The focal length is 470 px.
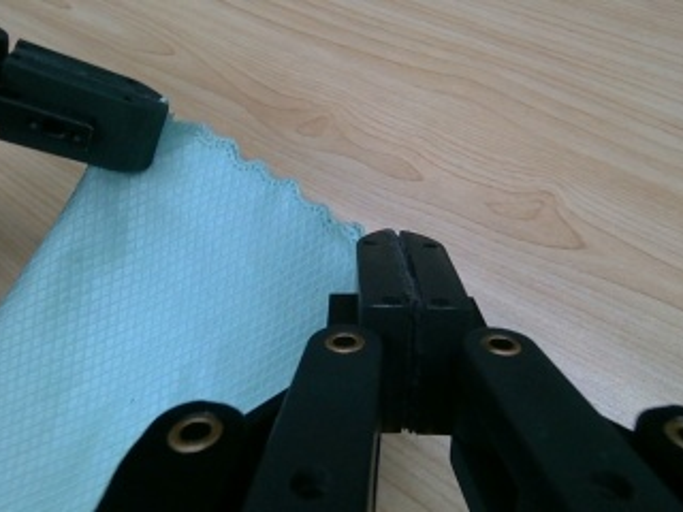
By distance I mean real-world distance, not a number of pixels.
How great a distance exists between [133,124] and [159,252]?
3.8cm

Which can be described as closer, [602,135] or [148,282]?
[148,282]

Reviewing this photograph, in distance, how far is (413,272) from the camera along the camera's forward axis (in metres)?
0.089

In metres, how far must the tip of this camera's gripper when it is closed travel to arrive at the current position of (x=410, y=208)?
0.078

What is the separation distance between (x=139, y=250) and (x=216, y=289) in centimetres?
2.7

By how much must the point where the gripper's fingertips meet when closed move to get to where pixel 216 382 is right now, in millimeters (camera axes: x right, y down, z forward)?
(-49, 31, 25)

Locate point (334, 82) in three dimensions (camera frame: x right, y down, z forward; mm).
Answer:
(-3, -86, 229)

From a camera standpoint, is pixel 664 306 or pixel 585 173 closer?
pixel 664 306

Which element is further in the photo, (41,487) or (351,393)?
(41,487)

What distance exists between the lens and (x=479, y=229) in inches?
6.88

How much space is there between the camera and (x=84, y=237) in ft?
0.466

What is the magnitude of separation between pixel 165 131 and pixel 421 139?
10.7 cm

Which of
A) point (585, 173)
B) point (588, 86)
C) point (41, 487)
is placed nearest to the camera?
point (41, 487)

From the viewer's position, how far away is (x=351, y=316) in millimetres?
87

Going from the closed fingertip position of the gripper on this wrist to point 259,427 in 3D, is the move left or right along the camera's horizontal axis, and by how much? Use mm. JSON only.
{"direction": "left", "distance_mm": 24}

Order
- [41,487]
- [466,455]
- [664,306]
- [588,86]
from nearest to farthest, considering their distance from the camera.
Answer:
[466,455]
[41,487]
[664,306]
[588,86]

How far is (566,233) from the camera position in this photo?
169mm

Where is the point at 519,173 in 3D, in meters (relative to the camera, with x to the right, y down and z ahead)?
(0.072, -0.033, 0.186)

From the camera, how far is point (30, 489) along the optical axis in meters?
0.120

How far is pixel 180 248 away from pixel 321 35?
16.2 centimetres

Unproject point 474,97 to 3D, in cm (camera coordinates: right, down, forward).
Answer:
(6.2, -7.3, 21.1)

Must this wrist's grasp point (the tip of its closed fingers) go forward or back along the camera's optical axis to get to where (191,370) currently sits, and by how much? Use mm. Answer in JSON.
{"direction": "forward", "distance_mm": 27}

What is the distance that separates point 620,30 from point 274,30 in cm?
17.9

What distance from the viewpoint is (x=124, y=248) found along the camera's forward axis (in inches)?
5.65

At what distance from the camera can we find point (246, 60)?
24.6 centimetres

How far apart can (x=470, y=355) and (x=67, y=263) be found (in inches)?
4.84

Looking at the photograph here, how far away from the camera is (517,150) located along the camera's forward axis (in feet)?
0.629
